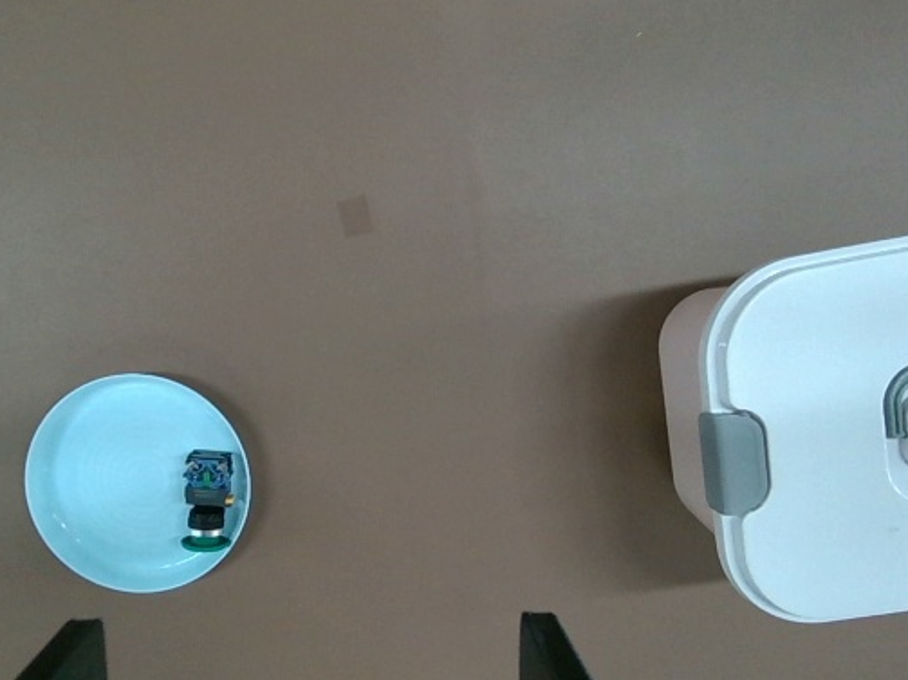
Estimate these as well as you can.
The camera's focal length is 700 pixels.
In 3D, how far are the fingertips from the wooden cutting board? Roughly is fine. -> Not in view
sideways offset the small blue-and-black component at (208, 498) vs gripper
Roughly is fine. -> Left 112 mm
